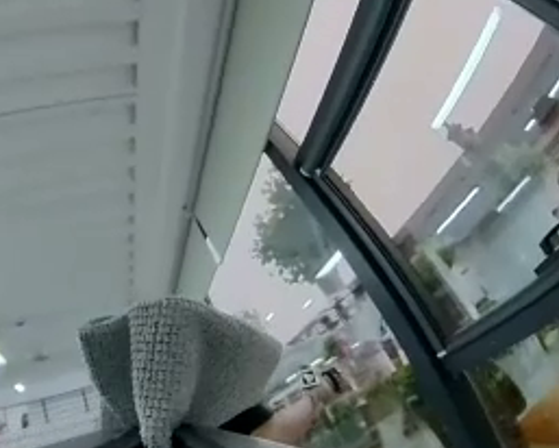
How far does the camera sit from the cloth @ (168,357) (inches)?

The cloth @ (168,357) sits 3.5 inches from the camera.

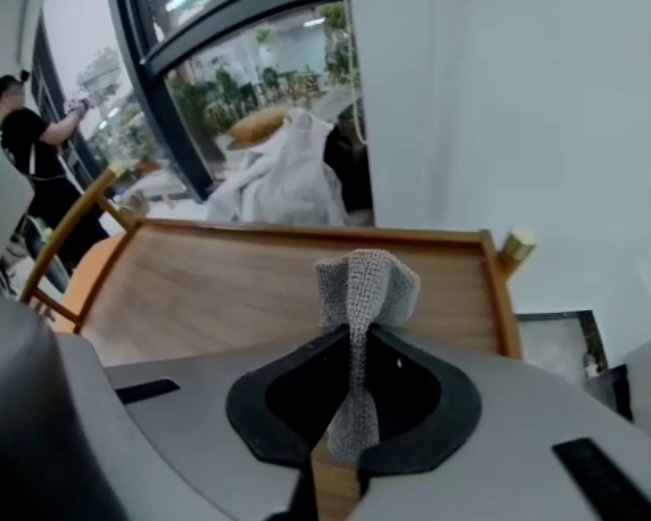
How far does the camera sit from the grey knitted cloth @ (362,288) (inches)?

The grey knitted cloth @ (362,288) sits 4.1 inches from the camera.

